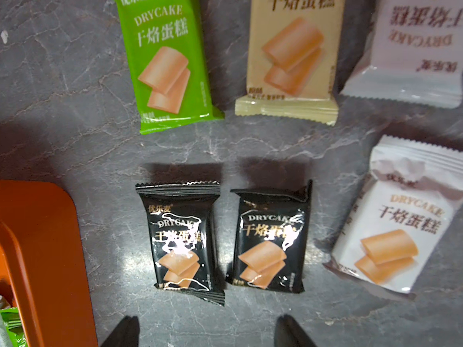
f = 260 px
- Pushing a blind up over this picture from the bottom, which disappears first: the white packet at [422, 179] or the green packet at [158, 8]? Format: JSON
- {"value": "the white packet"}
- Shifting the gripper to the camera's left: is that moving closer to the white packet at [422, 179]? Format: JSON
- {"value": "no"}
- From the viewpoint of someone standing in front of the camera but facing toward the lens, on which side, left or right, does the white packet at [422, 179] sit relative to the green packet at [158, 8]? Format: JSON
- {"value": "left"}
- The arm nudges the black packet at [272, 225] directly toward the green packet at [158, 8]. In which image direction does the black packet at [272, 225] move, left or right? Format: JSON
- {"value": "left"}
